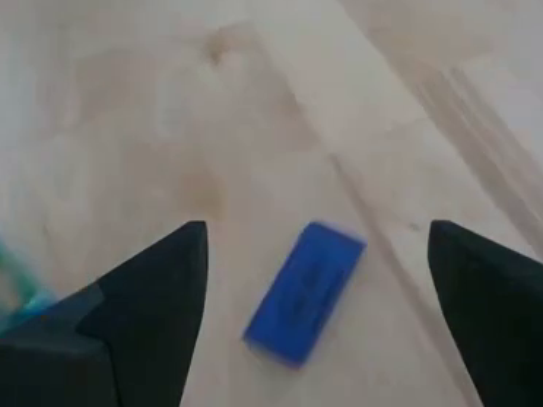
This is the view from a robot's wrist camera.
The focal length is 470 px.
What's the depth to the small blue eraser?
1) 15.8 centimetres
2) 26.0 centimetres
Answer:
1
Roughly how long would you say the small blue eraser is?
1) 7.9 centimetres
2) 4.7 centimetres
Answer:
2
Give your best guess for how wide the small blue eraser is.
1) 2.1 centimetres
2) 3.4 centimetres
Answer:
1
